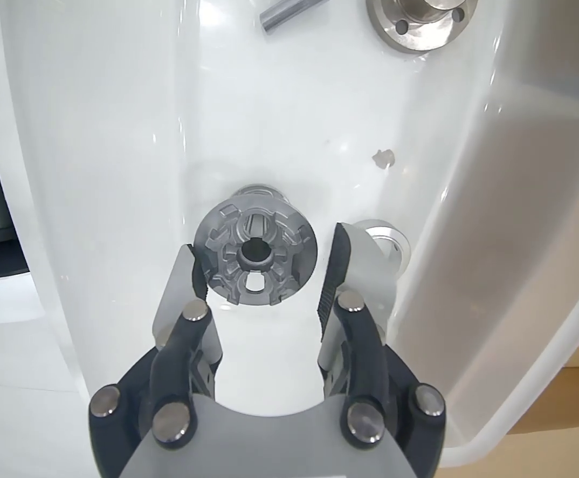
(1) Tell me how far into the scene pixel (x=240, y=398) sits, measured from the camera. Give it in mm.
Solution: about 251 mm
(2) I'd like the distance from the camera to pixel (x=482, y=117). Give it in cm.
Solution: about 14.3 cm
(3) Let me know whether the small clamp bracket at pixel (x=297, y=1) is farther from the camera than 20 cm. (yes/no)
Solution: no
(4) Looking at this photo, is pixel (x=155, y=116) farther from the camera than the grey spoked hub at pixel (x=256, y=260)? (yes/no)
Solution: yes
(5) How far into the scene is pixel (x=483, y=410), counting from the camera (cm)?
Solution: about 13.7 cm
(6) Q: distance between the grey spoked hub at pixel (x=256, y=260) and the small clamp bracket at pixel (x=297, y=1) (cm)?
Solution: about 12.3 cm
